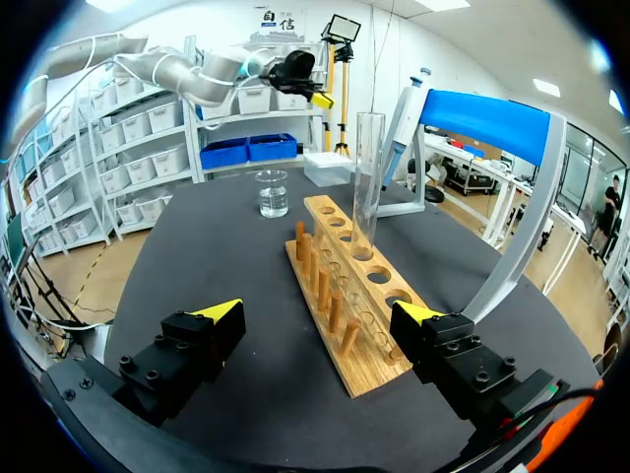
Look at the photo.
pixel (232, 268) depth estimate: 11.5 inches
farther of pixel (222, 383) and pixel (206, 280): Pixel (206, 280)
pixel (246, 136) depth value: 79.1 inches
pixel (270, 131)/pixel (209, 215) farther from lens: Pixel (270, 131)
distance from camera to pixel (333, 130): 87.5 inches
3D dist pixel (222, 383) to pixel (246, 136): 90.8 inches
